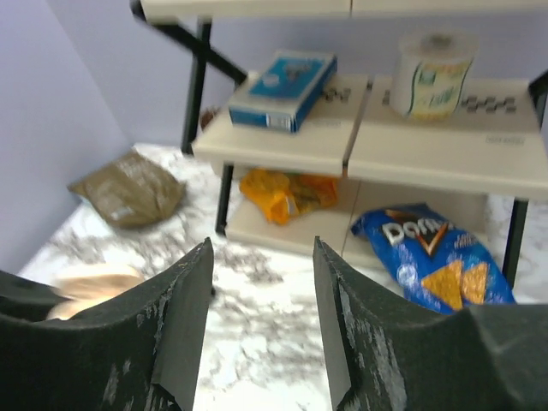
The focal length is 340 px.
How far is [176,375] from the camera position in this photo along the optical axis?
9.6 centimetres

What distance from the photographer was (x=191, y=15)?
14.01 inches

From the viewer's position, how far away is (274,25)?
2.041ft

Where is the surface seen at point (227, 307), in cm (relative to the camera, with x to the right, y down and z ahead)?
(-8.4, 17.3, 57.7)

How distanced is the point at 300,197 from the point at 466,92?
31.6cm

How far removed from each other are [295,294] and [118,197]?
0.469 metres

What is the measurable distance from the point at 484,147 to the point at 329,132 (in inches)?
7.93

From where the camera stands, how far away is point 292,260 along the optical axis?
0.622 meters

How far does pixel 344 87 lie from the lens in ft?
1.877

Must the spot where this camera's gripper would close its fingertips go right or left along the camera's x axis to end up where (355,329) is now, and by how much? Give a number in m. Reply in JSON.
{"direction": "right", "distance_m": 0.024}

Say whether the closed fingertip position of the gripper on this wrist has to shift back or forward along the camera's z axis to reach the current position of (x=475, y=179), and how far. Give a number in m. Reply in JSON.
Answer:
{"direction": "forward", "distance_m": 0.237}

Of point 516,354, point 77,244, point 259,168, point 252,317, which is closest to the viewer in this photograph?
point 516,354

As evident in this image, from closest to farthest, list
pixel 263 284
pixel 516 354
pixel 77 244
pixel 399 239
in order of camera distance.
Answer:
pixel 516 354, pixel 399 239, pixel 263 284, pixel 77 244

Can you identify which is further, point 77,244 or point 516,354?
point 77,244

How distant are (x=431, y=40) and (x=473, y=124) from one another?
0.420 feet

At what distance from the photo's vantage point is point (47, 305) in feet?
0.697

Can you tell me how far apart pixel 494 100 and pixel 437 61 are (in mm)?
146

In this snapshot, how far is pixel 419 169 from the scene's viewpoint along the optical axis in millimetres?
408

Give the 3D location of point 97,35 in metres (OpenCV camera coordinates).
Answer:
(-0.403, -0.387, 0.748)

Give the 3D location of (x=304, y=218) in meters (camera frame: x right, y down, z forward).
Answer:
(0.054, 0.022, 0.650)

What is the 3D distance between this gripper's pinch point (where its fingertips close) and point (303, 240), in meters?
0.473

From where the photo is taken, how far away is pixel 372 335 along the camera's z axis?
6.0 cm

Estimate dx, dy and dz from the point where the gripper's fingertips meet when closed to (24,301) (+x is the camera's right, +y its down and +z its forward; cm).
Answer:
(-15.3, 4.0, 6.1)

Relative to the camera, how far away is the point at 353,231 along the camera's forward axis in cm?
57.5

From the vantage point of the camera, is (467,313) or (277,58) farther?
(277,58)

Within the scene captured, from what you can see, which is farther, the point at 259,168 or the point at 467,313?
the point at 259,168

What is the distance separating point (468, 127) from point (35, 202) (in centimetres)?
86.3
